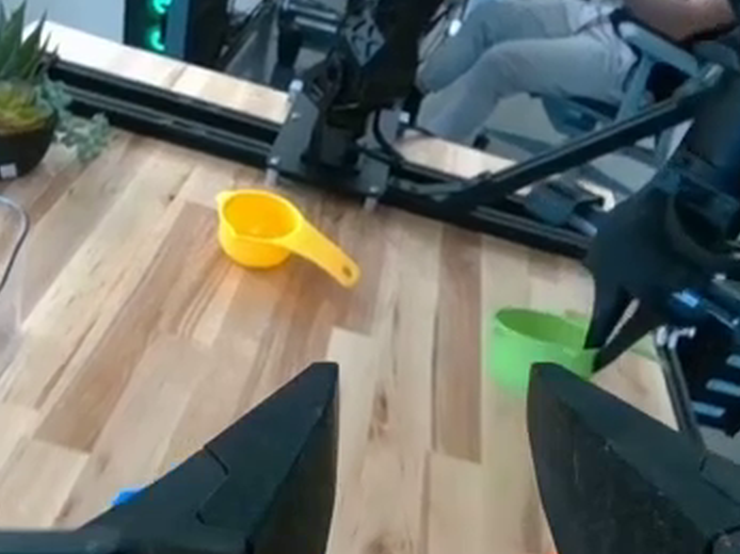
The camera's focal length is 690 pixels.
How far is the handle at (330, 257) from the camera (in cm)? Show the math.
Physical size ≈ 6.9 cm
Opposite edges: (293, 233), (360, 276)
Apparent size = √((360 − 293)² + (276 − 233)²) = 80 px
Distance = focal length × physical size ÷ apparent size = 690 × 6.9 ÷ 80 = 59.5 cm
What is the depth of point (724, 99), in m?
0.378
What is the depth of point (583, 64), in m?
2.050
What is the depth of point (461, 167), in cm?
84.0
